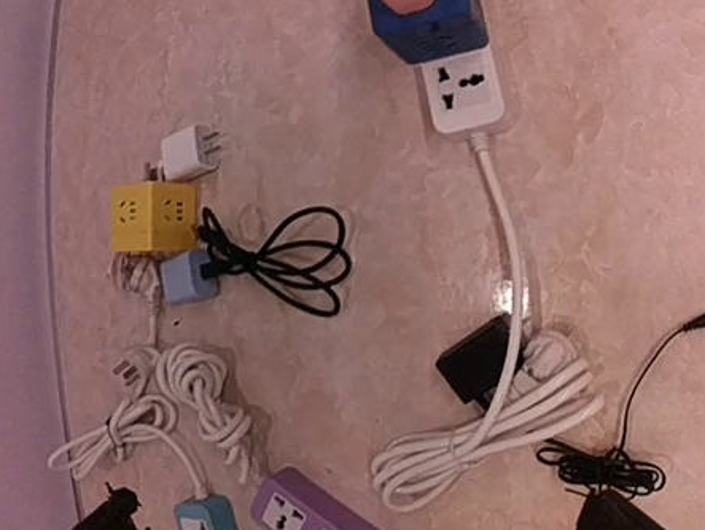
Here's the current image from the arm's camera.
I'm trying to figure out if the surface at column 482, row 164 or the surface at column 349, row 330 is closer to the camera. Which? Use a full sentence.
Measured from the camera, the closer of the surface at column 482, row 164 and the surface at column 349, row 330 is the surface at column 482, row 164.
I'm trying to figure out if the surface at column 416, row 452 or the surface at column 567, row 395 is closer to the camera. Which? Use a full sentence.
Measured from the camera, the closer of the surface at column 416, row 452 and the surface at column 567, row 395 is the surface at column 567, row 395.
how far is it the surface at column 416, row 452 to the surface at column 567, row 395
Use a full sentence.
The 3D distance between the surface at column 416, row 452 and the surface at column 567, row 395 comes to 0.115 meters.
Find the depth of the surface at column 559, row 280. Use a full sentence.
The distance between the camera and the surface at column 559, row 280 comes out to 0.350 meters.
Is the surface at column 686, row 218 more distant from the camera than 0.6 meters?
No.
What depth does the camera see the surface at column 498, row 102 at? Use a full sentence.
In camera coordinates, the surface at column 498, row 102 has a depth of 0.335 meters.
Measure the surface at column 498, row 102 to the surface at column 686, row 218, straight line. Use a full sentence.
Between the surface at column 498, row 102 and the surface at column 686, row 218, the distance is 0.141 meters.
